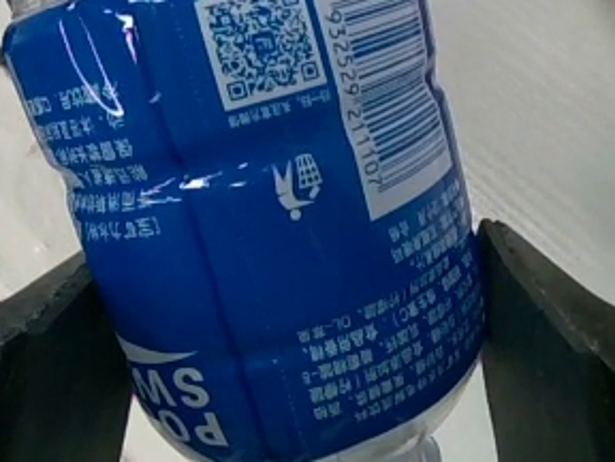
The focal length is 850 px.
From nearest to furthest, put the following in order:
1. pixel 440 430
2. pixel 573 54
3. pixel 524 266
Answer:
pixel 440 430
pixel 524 266
pixel 573 54

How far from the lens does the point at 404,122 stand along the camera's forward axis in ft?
0.36

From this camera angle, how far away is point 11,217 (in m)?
0.41

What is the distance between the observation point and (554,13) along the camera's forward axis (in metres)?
0.28

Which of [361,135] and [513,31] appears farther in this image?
[513,31]

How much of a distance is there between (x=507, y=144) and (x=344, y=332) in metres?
0.20

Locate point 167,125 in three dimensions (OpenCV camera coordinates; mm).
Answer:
(-16, -12, 98)

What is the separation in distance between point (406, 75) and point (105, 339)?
0.163ft

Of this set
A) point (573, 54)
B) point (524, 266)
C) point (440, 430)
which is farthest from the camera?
point (573, 54)

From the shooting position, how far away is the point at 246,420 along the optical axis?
0.11 meters

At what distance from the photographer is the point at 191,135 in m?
0.10

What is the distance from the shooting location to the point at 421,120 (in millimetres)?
112

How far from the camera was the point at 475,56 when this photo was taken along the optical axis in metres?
0.29

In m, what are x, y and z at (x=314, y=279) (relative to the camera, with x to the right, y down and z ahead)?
(0.001, 0.006, 0.104)

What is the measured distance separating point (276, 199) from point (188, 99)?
0.02 meters

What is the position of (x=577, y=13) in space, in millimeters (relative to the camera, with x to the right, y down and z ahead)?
(90, -72, 272)

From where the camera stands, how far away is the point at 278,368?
0.349ft

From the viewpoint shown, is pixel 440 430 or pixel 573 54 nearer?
pixel 440 430

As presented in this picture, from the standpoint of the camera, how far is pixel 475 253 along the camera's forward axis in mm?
127

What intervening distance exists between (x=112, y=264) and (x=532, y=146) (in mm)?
203

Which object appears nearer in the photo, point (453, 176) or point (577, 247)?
point (453, 176)

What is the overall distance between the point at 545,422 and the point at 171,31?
5.8cm
